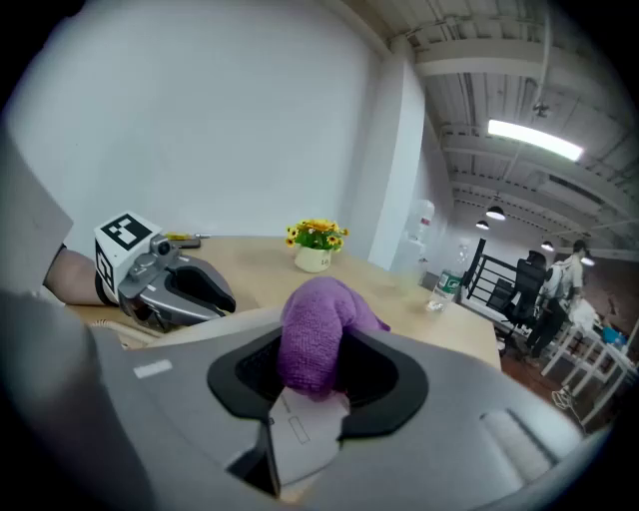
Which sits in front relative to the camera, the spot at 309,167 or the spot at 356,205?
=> the spot at 309,167
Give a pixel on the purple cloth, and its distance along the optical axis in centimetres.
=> 316,322, 7.7cm
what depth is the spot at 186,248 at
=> 43.3cm
